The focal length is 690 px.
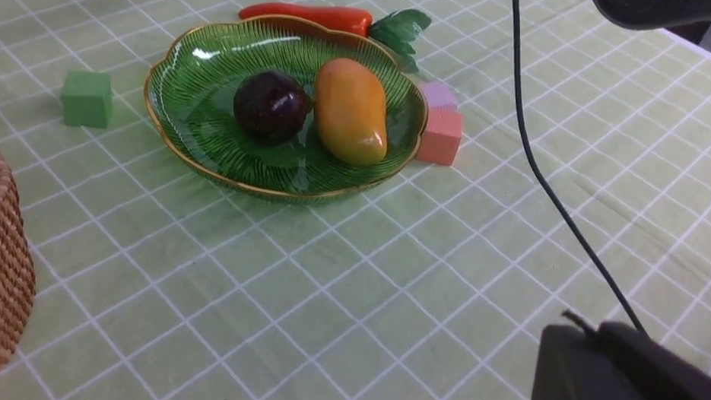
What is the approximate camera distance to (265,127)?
55.8 cm

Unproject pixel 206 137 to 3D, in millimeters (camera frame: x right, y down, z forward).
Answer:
(-127, -53, 578)

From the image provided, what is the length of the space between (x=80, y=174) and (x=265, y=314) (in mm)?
191

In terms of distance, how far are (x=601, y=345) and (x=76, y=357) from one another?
38.5cm

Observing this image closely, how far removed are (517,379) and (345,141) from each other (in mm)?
222

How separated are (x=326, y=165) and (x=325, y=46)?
15.8cm

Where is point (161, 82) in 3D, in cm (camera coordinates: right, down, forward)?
(-16.6, -10.1, 58.1)

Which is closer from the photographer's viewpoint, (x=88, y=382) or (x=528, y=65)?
(x=88, y=382)

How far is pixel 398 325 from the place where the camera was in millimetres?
482

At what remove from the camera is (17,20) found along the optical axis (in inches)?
25.64

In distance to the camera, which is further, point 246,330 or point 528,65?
point 528,65

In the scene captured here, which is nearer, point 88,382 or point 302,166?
point 88,382

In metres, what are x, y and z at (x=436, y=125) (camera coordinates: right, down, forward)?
(0.070, -0.064, 0.595)

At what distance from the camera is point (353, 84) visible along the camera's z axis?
576 millimetres

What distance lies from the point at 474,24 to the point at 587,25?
150 mm

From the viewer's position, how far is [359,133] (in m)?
0.552

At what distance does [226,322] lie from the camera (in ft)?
1.503

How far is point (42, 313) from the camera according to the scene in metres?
0.436

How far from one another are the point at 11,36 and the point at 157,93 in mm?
180

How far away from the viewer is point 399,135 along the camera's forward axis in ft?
1.946

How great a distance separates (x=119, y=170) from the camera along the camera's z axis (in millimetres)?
536
